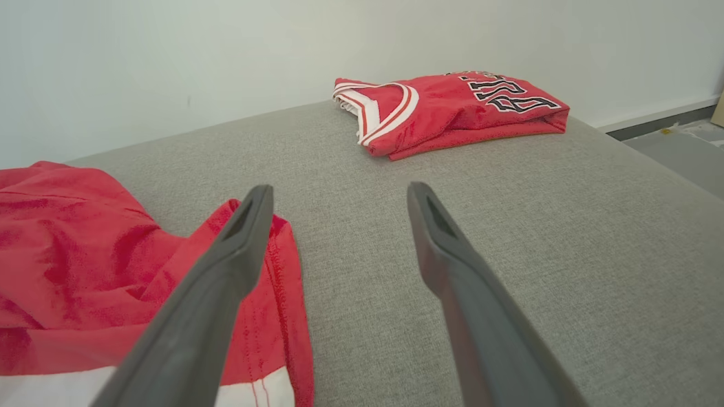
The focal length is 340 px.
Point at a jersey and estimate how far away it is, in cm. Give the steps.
Pixel: (449, 111)
Edges: (358, 120), (569, 108)
Apparent span = √((569 − 358)² + (120 − 108)²) = 211 px
Physical span ≈ 20.6 cm
Distance = focal length × physical span / apparent span = 340 × 20.6 / 211 = 33.2 cm
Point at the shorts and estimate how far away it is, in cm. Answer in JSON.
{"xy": [48, 263], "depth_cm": 19.2}
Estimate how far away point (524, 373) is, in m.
0.056
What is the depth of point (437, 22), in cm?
62.0
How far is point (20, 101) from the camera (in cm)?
54.9
